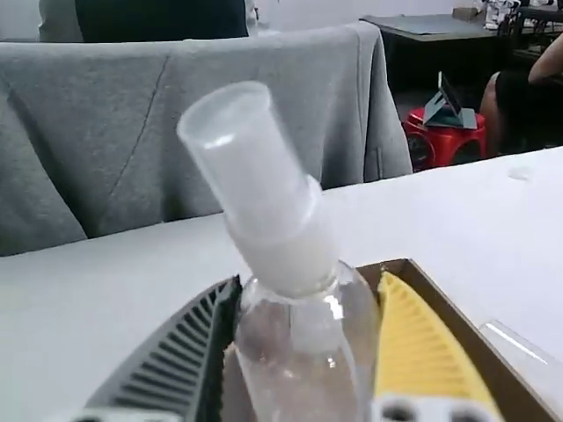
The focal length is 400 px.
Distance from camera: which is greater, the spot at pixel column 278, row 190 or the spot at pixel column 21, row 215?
The spot at pixel column 21, row 215.

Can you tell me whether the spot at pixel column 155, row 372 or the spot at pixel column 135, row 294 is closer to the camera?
The spot at pixel column 155, row 372.

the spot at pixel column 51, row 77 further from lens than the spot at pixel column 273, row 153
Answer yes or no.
Yes.

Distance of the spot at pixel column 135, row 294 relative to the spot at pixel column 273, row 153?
Around 32.6 cm.

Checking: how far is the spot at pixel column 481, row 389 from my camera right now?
Around 8.1 cm.

